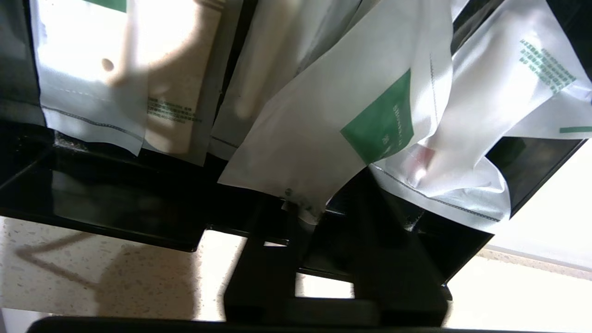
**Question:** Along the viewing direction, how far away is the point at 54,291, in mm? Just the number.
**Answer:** 203

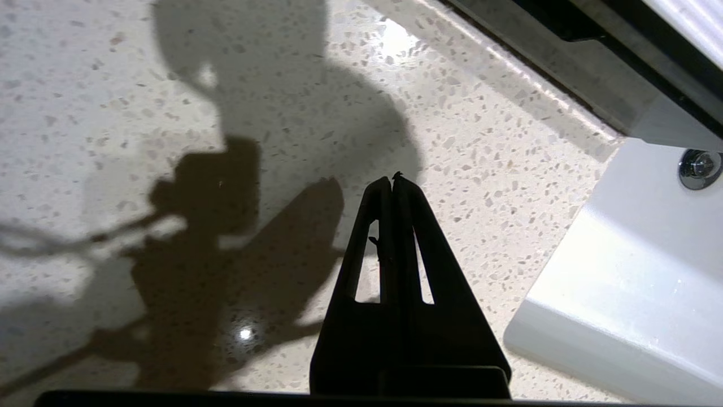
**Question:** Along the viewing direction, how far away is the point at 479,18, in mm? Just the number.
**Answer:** 163

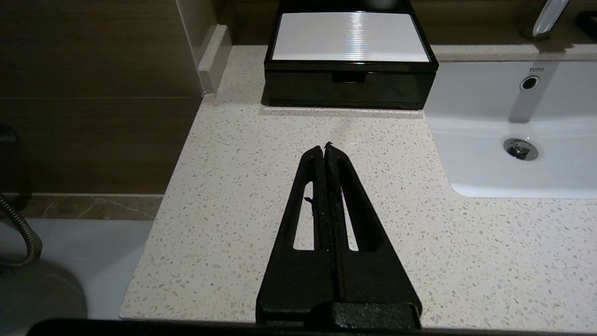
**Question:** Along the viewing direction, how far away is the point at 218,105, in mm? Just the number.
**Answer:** 431

